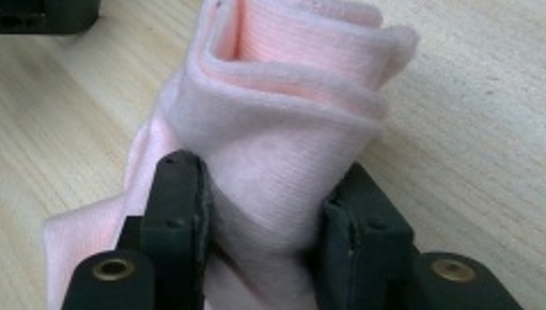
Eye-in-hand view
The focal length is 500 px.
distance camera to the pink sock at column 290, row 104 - 8 cm
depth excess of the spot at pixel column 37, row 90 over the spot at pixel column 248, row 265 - 7 cm
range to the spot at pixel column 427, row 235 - 11 cm
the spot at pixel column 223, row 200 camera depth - 9 cm
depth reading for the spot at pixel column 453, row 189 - 11 cm
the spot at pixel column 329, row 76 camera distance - 8 cm
